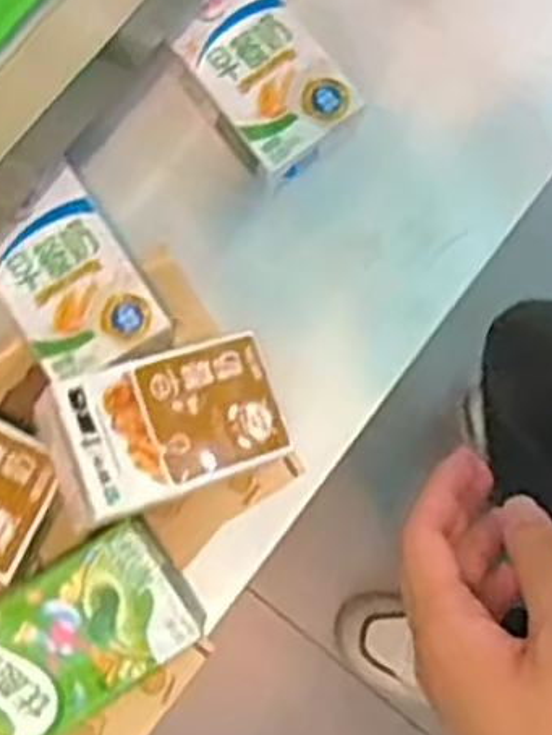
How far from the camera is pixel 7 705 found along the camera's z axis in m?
0.506

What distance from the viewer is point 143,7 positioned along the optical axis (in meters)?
0.553

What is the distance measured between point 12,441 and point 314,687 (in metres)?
0.928

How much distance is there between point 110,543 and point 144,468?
0.146ft

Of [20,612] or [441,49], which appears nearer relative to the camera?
[20,612]

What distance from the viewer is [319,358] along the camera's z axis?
0.572m

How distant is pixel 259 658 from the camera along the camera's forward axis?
1.349m

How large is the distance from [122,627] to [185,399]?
108 millimetres

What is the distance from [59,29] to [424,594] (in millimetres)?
342

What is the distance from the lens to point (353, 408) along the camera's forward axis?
570mm

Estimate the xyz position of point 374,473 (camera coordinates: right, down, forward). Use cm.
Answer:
(12.7, 13.5, 142.1)

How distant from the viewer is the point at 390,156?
0.593 meters

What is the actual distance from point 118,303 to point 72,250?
0.038m

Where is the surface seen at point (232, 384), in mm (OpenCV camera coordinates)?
(-21, 8, 524)

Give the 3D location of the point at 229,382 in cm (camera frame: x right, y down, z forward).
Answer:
(-2.3, 0.7, 52.4)

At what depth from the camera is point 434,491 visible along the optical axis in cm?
42.1

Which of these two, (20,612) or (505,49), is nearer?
(20,612)

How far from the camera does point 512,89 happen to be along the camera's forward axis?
23.66 inches

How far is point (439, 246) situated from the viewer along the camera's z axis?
1.909ft

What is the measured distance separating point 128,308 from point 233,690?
91.6cm
